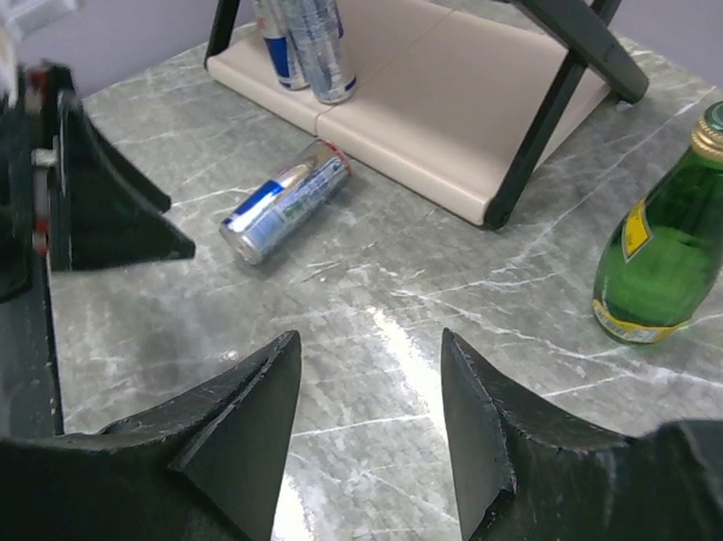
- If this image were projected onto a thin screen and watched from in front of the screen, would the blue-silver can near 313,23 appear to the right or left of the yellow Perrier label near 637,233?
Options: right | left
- left
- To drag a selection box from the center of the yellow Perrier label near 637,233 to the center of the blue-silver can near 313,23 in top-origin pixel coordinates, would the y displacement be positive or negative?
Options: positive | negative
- negative
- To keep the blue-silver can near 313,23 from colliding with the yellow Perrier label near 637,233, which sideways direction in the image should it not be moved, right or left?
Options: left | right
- right
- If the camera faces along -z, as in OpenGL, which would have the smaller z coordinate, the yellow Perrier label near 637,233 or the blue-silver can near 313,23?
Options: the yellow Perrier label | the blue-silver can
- the blue-silver can
